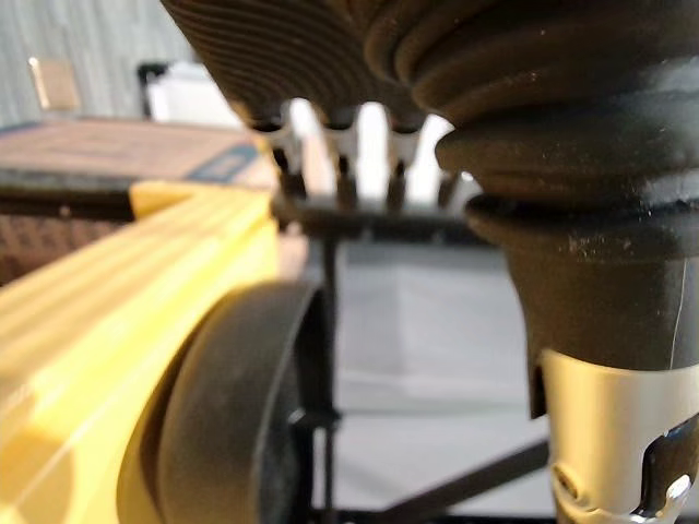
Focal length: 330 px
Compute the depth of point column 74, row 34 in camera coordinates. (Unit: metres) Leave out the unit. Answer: 0.799
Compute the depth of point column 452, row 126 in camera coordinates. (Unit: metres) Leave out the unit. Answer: 0.066
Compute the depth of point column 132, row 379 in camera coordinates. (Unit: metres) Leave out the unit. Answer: 0.107
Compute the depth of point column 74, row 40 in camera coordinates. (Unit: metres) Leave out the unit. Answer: 0.800
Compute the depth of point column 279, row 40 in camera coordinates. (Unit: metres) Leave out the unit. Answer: 0.073
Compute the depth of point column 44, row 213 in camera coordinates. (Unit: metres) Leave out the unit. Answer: 0.227
